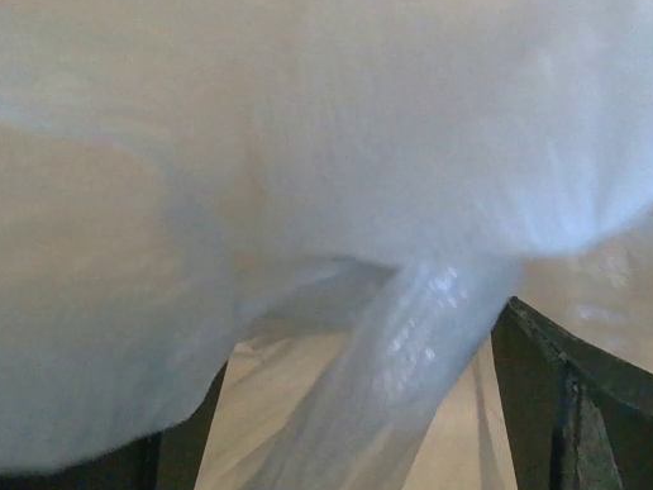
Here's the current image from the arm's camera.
A string stretched from the spot at (320, 38) to the spot at (565, 295) would measure 89 millimetres.
The distance from the camera to the spot at (499, 110) exceeds that to the spot at (548, 370) by 24 millimetres.
The camera is separated from the spot at (320, 38) by 119 millimetres.
The 3D distance between the spot at (408, 109) and the spot at (548, 370) comes to 63 millimetres.
The spot at (609, 25) lies at roughly 113 millimetres from the camera.
